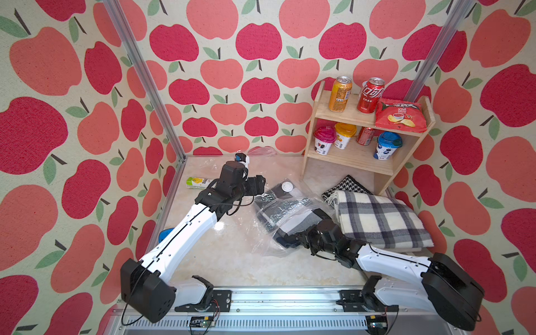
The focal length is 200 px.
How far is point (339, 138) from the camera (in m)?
0.93
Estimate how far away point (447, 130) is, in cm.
77.7
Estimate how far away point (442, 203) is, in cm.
79.7
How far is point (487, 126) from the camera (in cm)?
63.1
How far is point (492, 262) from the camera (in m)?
0.61
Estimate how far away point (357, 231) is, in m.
0.84
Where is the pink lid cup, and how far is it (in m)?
(324, 136), 0.868 m
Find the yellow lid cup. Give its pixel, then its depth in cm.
(344, 131), 89.5 cm
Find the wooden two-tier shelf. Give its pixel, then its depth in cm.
(377, 142), 86.1 cm
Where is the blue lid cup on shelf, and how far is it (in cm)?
(388, 141), 83.8 cm
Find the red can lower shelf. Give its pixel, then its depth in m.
(365, 136), 0.930 m
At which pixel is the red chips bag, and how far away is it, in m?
(414, 119), 0.699 m
